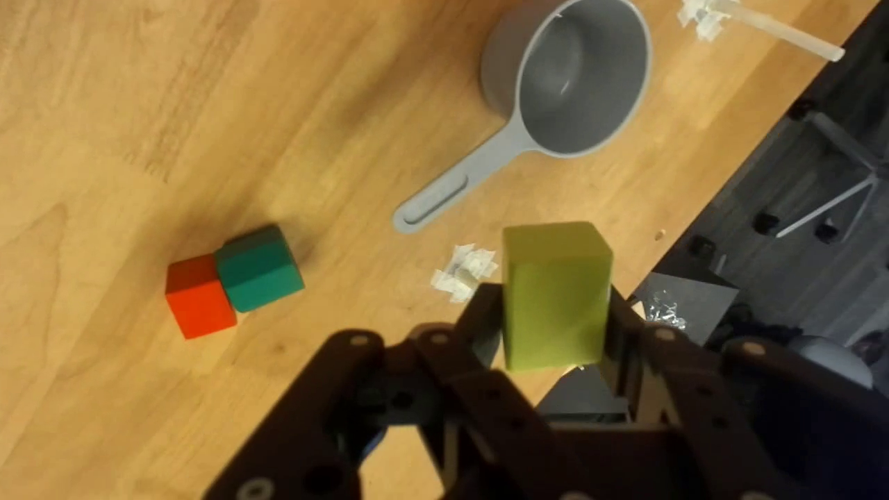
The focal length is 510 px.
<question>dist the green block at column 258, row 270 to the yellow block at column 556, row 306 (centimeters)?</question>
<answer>Approx. 19 centimeters</answer>
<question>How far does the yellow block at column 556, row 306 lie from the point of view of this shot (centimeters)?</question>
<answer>Approx. 14 centimeters</answer>
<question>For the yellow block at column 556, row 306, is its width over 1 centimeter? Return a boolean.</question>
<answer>True</answer>
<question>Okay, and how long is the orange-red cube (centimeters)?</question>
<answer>Approx. 4 centimeters</answer>
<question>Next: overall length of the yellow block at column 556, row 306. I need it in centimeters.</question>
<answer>Approx. 4 centimeters</answer>
